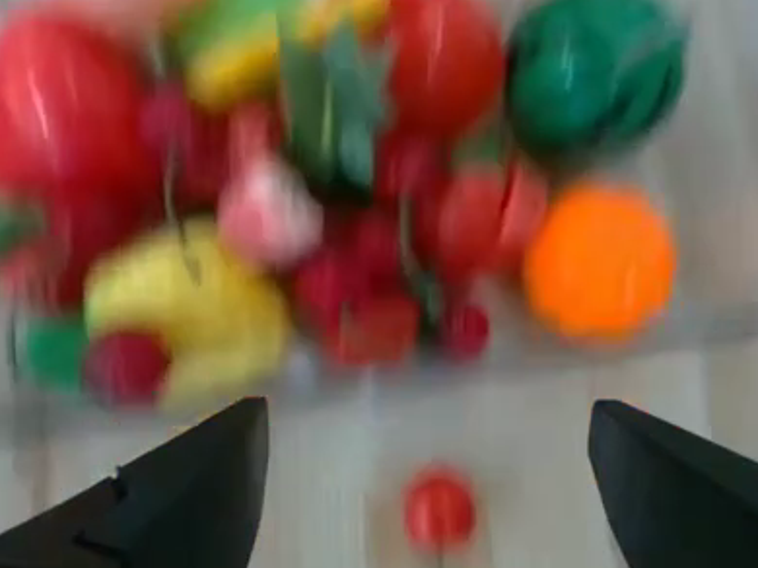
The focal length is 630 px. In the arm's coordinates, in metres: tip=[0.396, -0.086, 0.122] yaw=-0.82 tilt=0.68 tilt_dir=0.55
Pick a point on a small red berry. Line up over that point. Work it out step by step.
Small red berry: at (129, 356)
Spot straight below the gripper: (355, 470)
Offset right in the picture: about -0.064 m
Offset up in the picture: about 0.023 m
Picture right, in the arm's axes = (cos(yaw), sin(yaw)) = (cos(-0.82), sin(-0.82)) = (0.682, -0.731)
Picture up, in the arm's axes = (-sin(yaw), cos(yaw)) = (0.731, 0.682)
Move = offset right * picture right + offset up * picture up = -0.064 * (0.682, -0.731) + 0.023 * (0.731, 0.682) = (-0.027, 0.062) m
Target = tip + move = (0.396, -0.086) + (-0.027, 0.062) = (0.369, -0.024) m
Length of the move = sqrt((-0.027)^2 + 0.062^2) = 0.068 m
Lined up before moving (within 0.02 m)? 0.068 >= 0.02, so no
